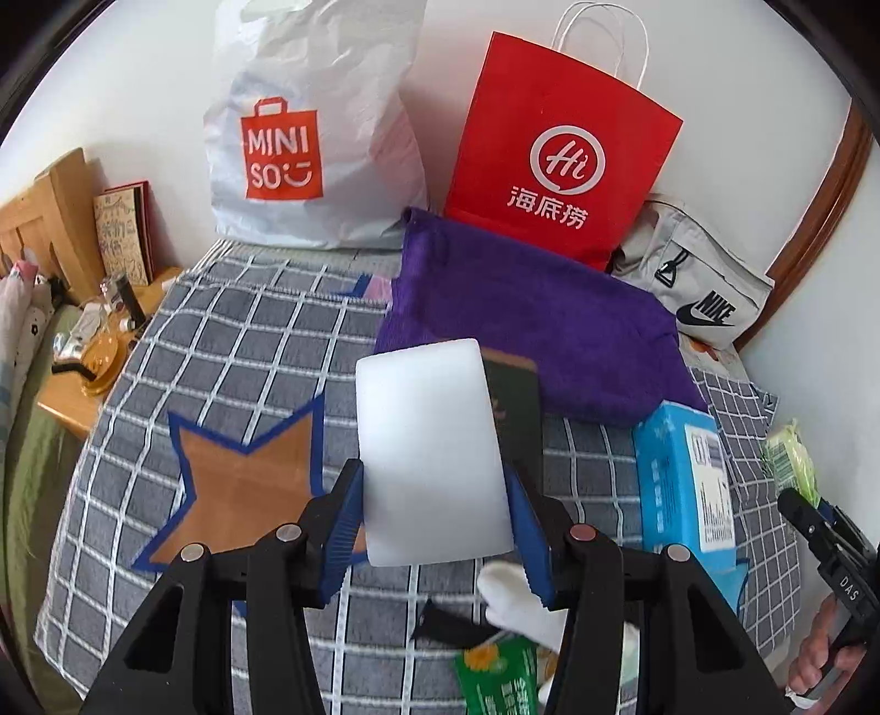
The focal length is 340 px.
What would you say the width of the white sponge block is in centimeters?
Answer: ~5 cm
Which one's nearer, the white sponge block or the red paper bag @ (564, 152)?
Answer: The white sponge block
